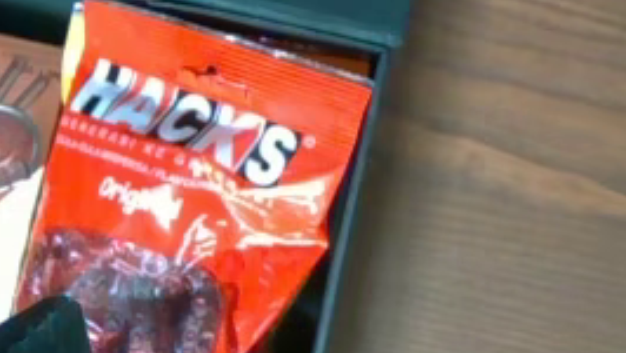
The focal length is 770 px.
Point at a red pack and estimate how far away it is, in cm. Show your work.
Pixel: (208, 125)
Edge pixels: (37, 230), (287, 304)
Size in pixels = sqrt((287 - 37)**2 + (304 - 230)**2) = 261 px
True size ~ 8.6 cm
Distance from the camera = focal length * true size / size in pixels = 770 * 8.6 / 261 = 25.4 cm
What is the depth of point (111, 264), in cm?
24.6
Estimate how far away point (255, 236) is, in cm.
24.7
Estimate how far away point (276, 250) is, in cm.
24.8
